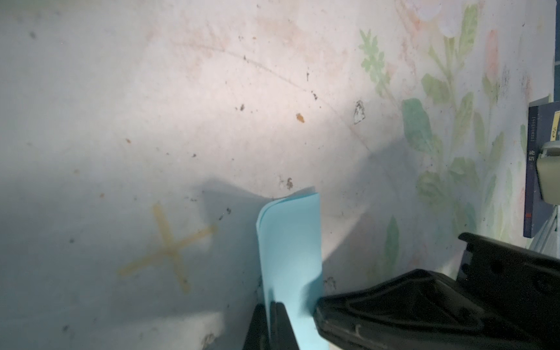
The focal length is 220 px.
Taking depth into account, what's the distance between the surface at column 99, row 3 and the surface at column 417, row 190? About 7.7 inches.
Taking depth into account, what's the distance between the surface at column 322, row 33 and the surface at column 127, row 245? About 4.6 inches.
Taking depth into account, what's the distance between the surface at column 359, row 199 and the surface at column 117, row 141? About 4.6 inches.
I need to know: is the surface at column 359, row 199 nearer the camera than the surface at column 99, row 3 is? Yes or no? No.
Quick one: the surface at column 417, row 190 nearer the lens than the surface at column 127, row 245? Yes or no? No.
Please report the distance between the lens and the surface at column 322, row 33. Estimated at 4.3 inches.
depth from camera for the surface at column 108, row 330 2.5 inches or so.
